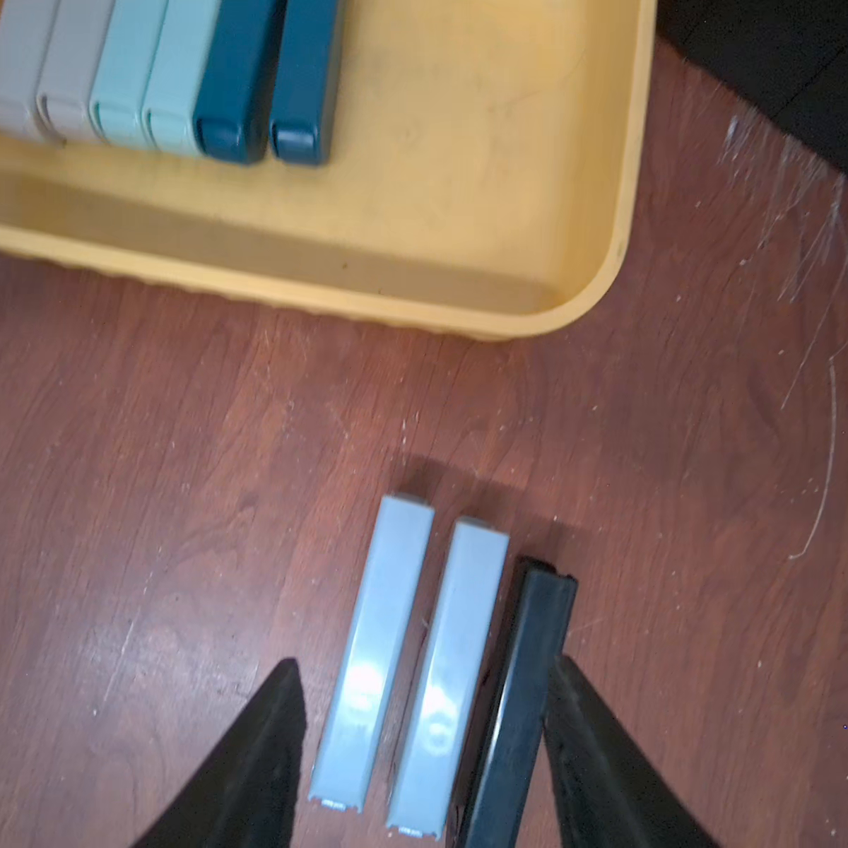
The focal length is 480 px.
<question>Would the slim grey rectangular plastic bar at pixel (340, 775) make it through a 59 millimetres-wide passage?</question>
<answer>yep</answer>
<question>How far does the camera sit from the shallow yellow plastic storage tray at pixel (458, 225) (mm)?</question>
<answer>281 millimetres</answer>
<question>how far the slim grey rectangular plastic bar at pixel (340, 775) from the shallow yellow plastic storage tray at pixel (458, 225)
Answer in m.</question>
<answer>0.272 metres</answer>
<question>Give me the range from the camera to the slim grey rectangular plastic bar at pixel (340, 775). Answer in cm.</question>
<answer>21.5 centimetres</answer>
